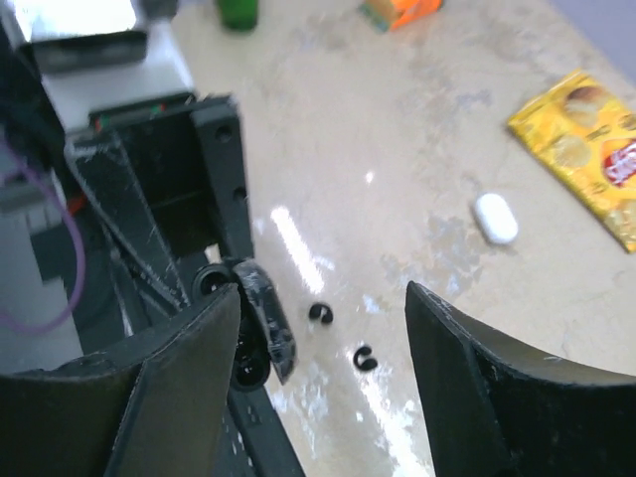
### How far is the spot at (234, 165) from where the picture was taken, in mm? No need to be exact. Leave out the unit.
191

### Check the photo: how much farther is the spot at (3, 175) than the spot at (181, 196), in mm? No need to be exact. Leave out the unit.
246

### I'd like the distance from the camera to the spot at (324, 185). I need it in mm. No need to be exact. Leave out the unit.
495

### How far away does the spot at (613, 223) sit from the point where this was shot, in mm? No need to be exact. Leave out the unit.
490

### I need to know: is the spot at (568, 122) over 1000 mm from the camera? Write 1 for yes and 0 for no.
0

